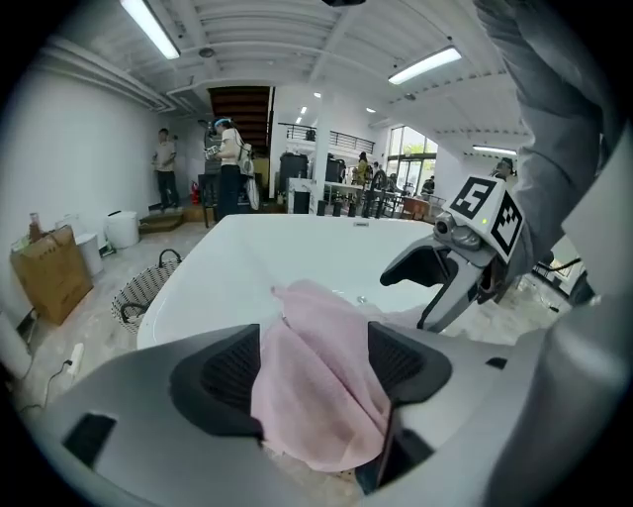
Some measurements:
- Tell me whether pixel (325,229) is closer to the camera than pixel (284,162). Yes or no?
- yes
- For this image, determine the depth of pixel (199,234). (Unit: cm) Reply in plain English.
- Estimated at 189cm.
- Along the viewing direction, how far away is pixel (254,126)? (Unit: cm) Reply in plain English.
- Around 285cm.
- Which one is farther, camera-wise: pixel (243,222) or pixel (374,223)? Reply in plain English.
- Probably pixel (374,223).
- I'm checking: pixel (439,175) further than 300cm from the camera? Yes or no?
- yes
- How far is pixel (374,223) away from pixel (284,162)? (Unit: cm) Reply in plain English.
- 266cm
